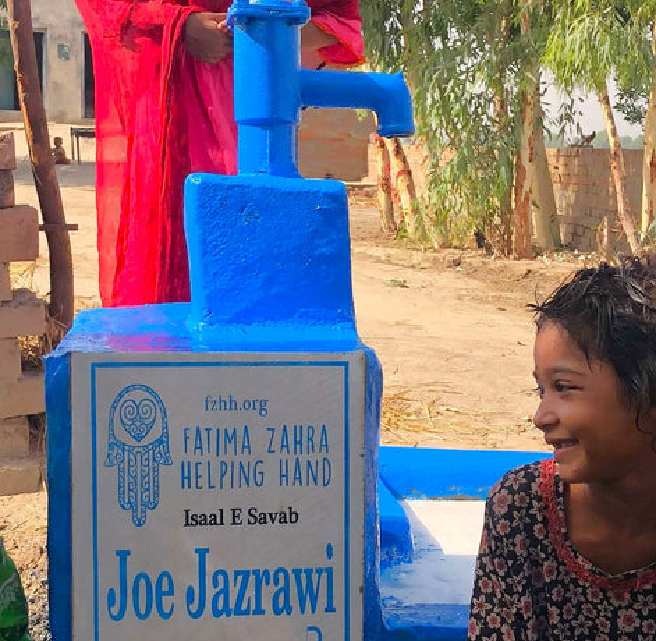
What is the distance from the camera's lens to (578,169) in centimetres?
1550

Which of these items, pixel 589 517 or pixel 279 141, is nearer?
pixel 589 517

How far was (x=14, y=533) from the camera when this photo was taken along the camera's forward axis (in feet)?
13.5

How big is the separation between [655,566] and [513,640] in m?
0.24

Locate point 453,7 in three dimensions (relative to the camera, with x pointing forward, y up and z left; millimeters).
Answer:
(13477, 3326, -1342)

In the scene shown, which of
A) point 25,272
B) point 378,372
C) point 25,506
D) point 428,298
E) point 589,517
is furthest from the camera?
point 428,298

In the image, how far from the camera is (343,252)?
7.63 ft

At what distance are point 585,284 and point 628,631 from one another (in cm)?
54

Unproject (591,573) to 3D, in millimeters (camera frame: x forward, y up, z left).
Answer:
(1897, -388, -404)

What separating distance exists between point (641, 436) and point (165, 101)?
5.60 feet

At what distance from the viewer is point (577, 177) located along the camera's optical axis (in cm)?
1553

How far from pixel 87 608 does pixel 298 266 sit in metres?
0.70

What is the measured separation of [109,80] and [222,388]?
1.46 m

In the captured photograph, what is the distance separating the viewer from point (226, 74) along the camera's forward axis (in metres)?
3.18

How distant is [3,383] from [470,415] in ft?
7.86

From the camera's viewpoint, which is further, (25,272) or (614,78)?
(614,78)

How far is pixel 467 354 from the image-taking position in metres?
8.21

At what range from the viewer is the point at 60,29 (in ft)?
79.3

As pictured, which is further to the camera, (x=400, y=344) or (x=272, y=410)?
(x=400, y=344)

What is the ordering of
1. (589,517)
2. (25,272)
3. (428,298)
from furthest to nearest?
1. (428,298)
2. (25,272)
3. (589,517)

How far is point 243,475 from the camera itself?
2.16m

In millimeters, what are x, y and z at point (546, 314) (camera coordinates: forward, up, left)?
(1902, 9, -334)

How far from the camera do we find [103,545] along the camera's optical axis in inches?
83.9
